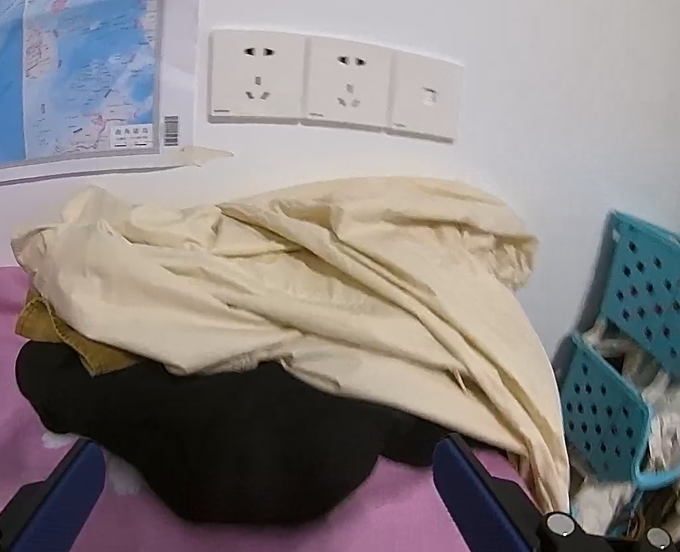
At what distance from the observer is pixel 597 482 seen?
51.4 centimetres

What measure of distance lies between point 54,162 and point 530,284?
23.26 inches

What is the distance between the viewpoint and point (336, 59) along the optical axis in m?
0.34

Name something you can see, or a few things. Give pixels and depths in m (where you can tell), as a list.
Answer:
- black garment (239, 442): 0.200 m
- blue perforated basket (642, 330)
- cream garment (299, 284): 0.276 m

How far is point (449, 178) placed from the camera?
430 millimetres

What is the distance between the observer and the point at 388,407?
0.22 meters

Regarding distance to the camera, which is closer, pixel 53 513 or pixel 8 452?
pixel 53 513

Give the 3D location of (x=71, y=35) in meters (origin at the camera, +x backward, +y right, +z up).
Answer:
(-0.254, -0.218, 0.225)

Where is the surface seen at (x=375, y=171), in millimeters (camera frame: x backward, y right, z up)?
(-402, 37, 105)

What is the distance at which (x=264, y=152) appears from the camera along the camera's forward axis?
14.24 inches

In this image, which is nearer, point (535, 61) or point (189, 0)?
point (189, 0)

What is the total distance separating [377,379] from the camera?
0.23 meters

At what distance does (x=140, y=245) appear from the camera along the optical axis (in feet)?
0.80

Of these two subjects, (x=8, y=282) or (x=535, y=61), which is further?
(x=535, y=61)

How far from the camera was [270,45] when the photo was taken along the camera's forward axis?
1.042 ft

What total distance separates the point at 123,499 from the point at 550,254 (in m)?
0.57

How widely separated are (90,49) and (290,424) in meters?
0.34

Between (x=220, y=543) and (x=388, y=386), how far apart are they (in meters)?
0.13
